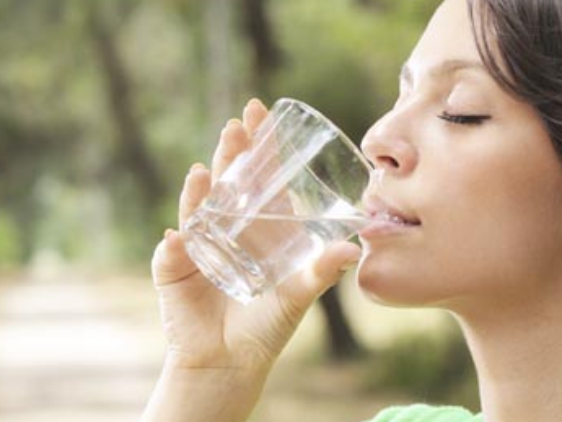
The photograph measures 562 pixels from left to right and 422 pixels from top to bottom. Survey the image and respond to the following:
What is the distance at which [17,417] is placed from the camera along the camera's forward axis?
10201 mm

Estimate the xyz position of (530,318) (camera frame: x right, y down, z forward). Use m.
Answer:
(0.24, 0.10, 1.48)

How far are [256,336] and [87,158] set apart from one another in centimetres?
2380

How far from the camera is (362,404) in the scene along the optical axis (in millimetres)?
10003

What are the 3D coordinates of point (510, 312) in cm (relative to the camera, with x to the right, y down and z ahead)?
(22, 10, 148)

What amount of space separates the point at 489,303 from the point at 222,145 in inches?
12.4

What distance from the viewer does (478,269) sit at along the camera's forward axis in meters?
1.43

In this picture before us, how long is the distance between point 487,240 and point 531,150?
0.09 metres

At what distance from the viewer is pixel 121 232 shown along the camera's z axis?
29.8 meters

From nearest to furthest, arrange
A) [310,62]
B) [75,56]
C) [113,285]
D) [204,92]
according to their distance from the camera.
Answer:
[310,62], [204,92], [75,56], [113,285]

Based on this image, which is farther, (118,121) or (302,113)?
(118,121)

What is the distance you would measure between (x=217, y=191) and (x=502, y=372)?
0.33 m

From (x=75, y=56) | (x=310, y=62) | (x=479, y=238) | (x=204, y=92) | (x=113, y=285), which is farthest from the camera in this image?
(x=113, y=285)

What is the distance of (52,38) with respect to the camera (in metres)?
19.2

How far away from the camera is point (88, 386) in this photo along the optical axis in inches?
463

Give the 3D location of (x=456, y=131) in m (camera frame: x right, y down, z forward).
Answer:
(0.16, -0.07, 1.44)

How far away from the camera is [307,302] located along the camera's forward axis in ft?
5.21

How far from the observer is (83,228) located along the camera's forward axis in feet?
137

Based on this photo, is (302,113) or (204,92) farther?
(204,92)

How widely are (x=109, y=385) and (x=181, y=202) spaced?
10.4 metres

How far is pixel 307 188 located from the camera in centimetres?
147

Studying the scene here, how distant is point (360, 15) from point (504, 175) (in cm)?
850

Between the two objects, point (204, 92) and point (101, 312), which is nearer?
point (204, 92)
